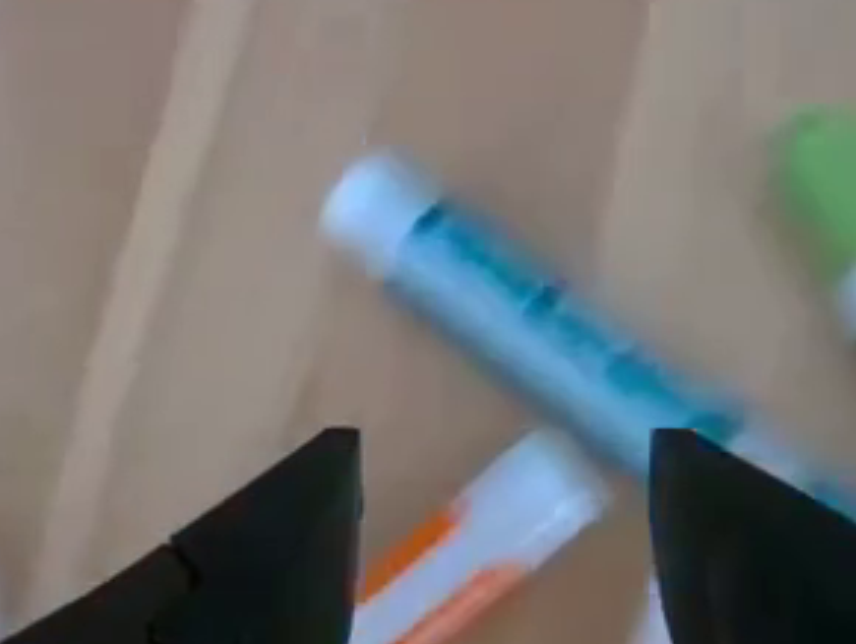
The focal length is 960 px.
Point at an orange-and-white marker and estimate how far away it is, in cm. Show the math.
Location: (535, 500)
Endpoints: (414, 536), (479, 613)
Size in pixels = sqrt((479 - 414)^2 + (613 - 536)^2) = 101 px
Physical size ≈ 1.6 cm
Depth = focal length * physical size / size in pixels = 960 * 1.6 / 101 = 15.2 cm
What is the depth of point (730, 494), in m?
0.08
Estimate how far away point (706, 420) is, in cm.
15.6
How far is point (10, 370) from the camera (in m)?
0.20
